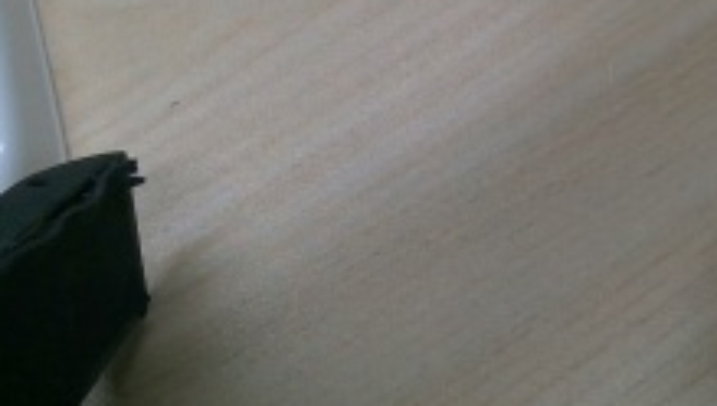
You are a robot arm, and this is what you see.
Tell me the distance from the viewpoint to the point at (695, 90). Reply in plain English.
The point at (695, 90) is at a depth of 0.108 m.
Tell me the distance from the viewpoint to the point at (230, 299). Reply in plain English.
The point at (230, 299) is at a depth of 0.103 m.
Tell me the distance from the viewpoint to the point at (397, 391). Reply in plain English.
The point at (397, 391) is at a depth of 0.096 m.
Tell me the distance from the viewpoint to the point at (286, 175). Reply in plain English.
The point at (286, 175) is at a depth of 0.109 m.
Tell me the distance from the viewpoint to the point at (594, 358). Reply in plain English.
The point at (594, 358) is at a depth of 0.095 m.
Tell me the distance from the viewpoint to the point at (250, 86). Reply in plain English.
The point at (250, 86) is at a depth of 0.115 m.
